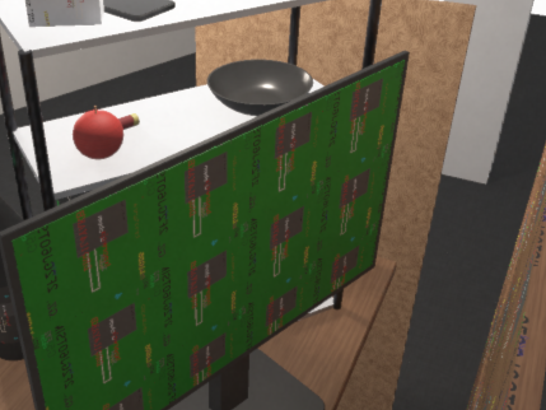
<question>Not the pixel distance, the real one: how far is pixel (443, 251) from the phone at (133, 3)? Measure in cm. No need to be exact. Don't use digits.</question>
<answer>Two hundred thirty centimetres</answer>
<question>How far is the monitor at (203, 282) from where the picture was taken? Measure in cm. No need to be exact. Don't use digits.</question>
<answer>Eighty-two centimetres</answer>
<question>How far from the camera would you say pixel (273, 346) is? Measure in cm. No need to be exact. Don't use digits.</question>
<answer>One hundred fourteen centimetres</answer>
<question>Quick one: how much further out is pixel (390, 13) than the phone at (133, 3)? Measure in cm. No need to be exact. Don't use digits.</question>
<answer>Sixty-four centimetres</answer>
